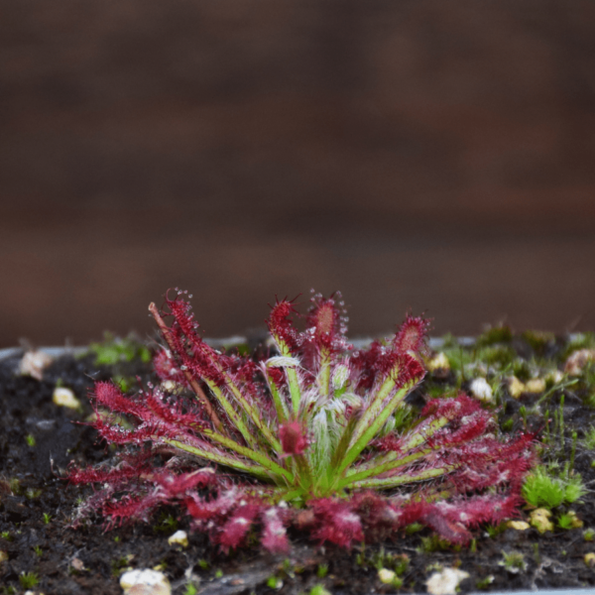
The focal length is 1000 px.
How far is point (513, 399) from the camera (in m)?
0.16
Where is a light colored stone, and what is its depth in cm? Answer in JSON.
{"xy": [145, 582], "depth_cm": 12.4}
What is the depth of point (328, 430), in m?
0.14
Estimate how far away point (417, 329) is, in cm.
13.9
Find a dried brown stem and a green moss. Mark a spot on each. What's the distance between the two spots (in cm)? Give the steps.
Dried brown stem: pixel (187, 372), depth ≈ 14.1 cm
Green moss: pixel (551, 488), depth ≈ 13.4 cm
Offset across the image ≈ 5.2 cm
Depth offset = 14.1 − 13.4 = 0.7 cm
Distance = √(offset across the image² + depth offset²) = √(5.2² + 0.7²) = 5.2 cm
